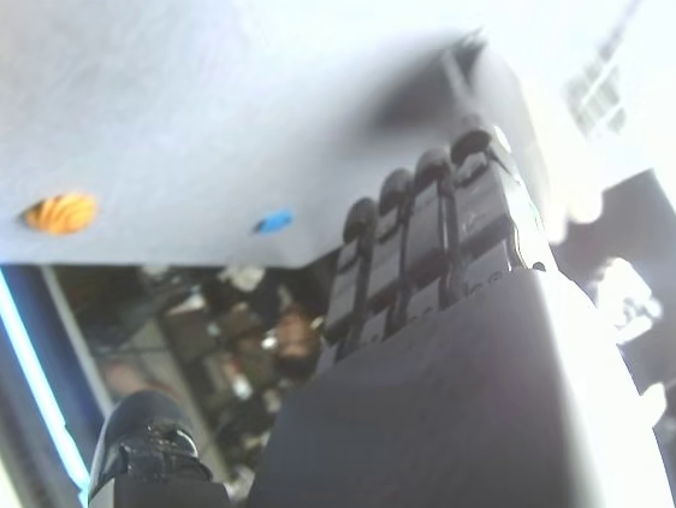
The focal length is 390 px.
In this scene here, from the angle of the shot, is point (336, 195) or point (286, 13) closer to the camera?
point (286, 13)

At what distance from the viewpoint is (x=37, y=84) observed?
0.194 meters

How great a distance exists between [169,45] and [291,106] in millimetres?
114

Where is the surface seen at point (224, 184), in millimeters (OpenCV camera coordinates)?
(-105, -64, 381)

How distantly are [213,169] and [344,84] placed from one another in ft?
0.420

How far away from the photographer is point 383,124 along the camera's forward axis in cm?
42.7

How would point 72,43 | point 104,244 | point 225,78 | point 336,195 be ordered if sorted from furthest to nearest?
point 336,195, point 104,244, point 225,78, point 72,43

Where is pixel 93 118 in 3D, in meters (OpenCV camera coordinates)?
(-0.134, -0.074, 0.230)

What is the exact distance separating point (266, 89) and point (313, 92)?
0.139 feet

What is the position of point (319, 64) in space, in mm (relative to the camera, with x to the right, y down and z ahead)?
(-12, -128, 279)

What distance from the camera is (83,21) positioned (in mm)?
177

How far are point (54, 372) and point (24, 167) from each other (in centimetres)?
37.5

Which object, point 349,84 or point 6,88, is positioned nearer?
point 6,88

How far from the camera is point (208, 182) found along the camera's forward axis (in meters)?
0.364

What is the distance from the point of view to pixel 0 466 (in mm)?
425

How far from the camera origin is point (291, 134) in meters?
0.351

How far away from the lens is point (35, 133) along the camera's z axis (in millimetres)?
220

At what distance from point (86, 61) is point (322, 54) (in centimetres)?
13.7

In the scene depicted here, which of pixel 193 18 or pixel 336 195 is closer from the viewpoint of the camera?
pixel 193 18

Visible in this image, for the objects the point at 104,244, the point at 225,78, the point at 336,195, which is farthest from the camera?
the point at 336,195

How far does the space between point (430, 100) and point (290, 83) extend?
0.676 feet

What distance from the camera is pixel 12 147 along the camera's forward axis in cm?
22.2

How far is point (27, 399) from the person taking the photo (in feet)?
1.546
